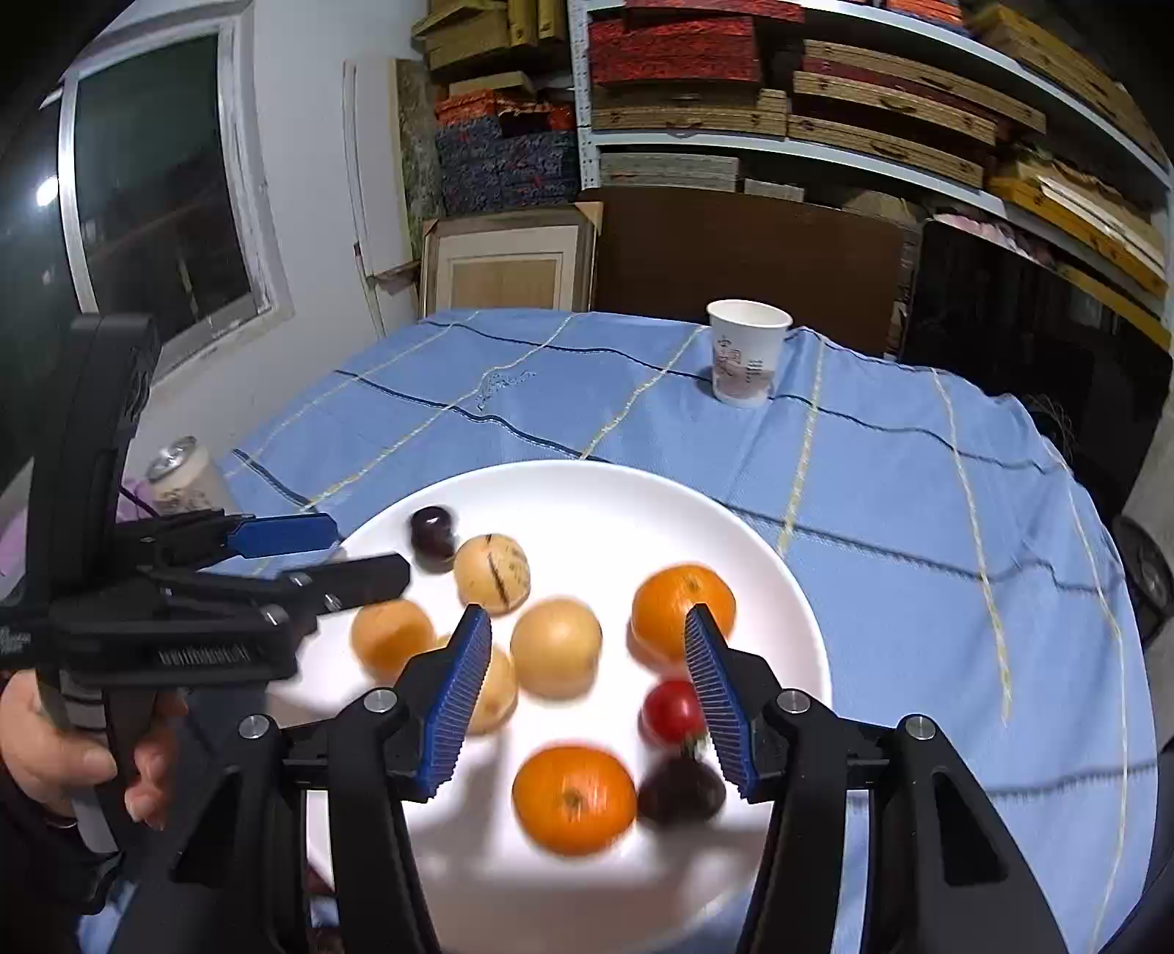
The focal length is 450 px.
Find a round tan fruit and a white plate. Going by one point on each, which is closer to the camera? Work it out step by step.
Round tan fruit: at (556, 643), depth: about 18.0 cm
White plate: at (596, 528), depth: about 25.9 cm
Depths: 18.0 < 25.9
Closer to the camera: round tan fruit
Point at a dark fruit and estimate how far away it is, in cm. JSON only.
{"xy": [682, 789], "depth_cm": 13.4}
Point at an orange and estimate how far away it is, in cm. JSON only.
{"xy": [572, 793], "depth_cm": 12.6}
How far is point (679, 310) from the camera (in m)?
1.163
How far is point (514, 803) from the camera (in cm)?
13.2
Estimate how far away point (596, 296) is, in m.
1.248
